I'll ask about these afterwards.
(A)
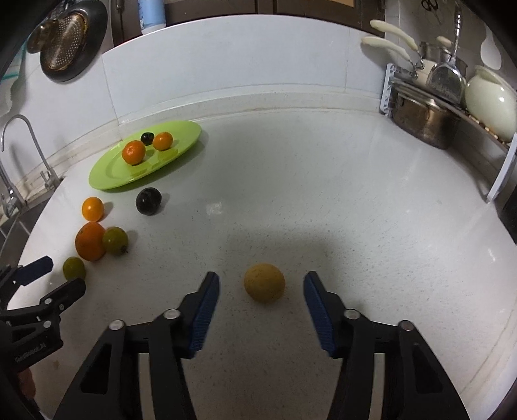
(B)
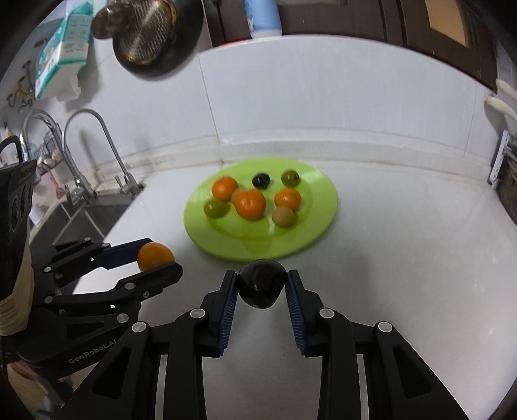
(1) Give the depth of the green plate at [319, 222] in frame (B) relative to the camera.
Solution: Looks like 0.23 m.
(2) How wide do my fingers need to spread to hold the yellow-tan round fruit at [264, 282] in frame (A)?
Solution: Roughly 0.03 m.
